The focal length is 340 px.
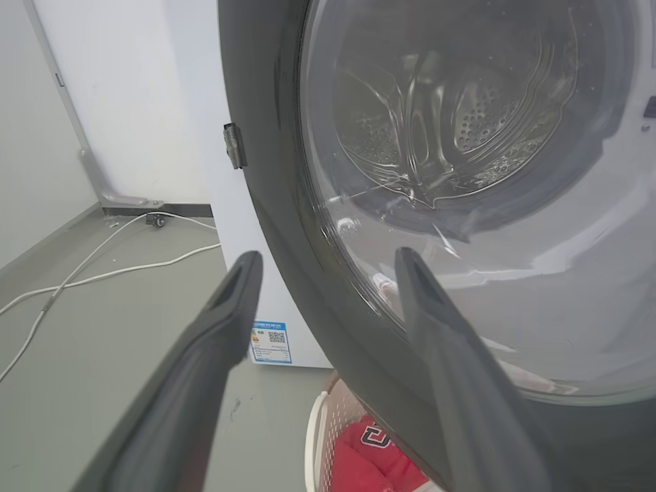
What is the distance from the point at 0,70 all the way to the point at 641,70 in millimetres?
1263

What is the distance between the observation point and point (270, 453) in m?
0.531

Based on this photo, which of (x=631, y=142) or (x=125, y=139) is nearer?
(x=631, y=142)

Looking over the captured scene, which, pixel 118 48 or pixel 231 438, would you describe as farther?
pixel 118 48

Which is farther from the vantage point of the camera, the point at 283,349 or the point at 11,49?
the point at 11,49

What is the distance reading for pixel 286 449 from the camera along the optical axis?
0.532 metres

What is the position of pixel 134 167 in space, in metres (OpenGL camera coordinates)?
(-0.635, 0.259, -1.104)

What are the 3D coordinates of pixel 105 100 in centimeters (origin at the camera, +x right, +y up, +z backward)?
(-65.9, 43.2, -98.4)

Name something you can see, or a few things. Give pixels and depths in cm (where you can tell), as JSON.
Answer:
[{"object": "steel drum", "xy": [476, 115]}, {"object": "white cable", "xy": [60, 288]}, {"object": "blue-edged label", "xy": [272, 342], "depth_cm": 58.9}]

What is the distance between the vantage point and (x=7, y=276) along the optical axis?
95.5 cm

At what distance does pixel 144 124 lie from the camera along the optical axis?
1013 mm

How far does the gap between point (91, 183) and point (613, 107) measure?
1341 mm

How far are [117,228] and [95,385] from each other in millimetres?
646

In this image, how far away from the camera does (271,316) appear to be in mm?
549

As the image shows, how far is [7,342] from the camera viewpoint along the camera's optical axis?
758mm

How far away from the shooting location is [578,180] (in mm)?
373

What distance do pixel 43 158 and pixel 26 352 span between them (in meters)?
0.545

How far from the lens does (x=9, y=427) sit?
59.4 cm
